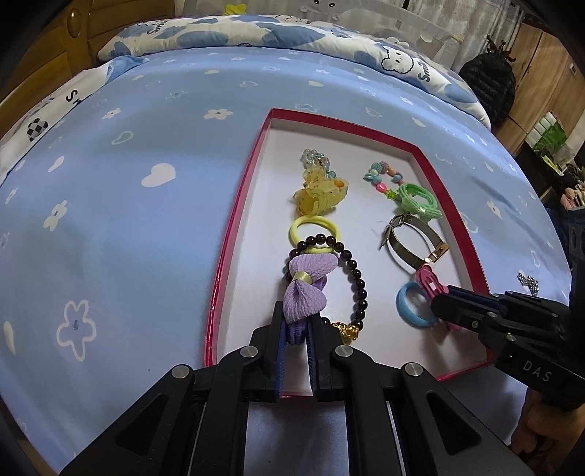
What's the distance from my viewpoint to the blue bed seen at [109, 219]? Approx. 14.5 centimetres
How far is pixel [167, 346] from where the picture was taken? Approx. 10.8 centimetres
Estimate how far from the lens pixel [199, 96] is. Approx. 29.7 centimetres
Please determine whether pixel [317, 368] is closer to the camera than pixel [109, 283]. Yes
